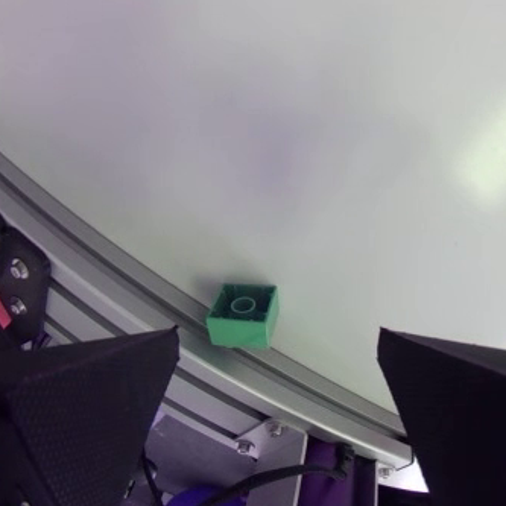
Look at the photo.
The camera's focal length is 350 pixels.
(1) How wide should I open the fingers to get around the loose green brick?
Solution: 3.5 cm
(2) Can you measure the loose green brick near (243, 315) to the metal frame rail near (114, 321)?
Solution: 7.2 cm
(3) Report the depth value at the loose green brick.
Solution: 17.5 cm
